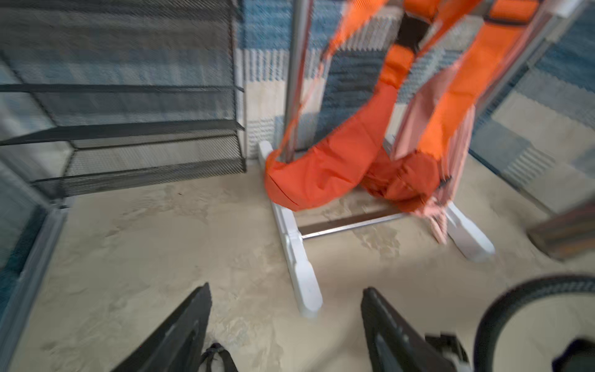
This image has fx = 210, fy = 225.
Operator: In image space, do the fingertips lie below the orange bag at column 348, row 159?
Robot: Yes.
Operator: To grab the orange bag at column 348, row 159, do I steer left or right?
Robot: Right, no doubt.
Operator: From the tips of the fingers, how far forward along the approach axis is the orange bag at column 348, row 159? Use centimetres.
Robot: It's 29.8 cm.
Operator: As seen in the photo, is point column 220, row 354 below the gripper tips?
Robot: Yes.
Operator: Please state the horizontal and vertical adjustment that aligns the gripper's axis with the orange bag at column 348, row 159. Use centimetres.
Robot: Go 11.2 cm right and 5.3 cm down.
